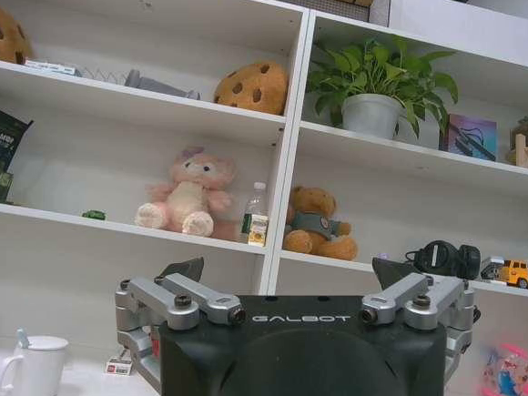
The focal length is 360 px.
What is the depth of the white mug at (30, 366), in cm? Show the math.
Physical size ≈ 10.1 cm
Edge pixels: (4, 361), (61, 373)
Apparent size = √((61 - 4)² + (373 - 361)²) = 58 px
Depth = focal length · physical size / apparent size = 360 · 10.1 / 58 = 62.7 cm
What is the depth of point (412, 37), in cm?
103.9
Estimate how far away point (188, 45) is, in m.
1.178
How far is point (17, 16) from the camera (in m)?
1.115
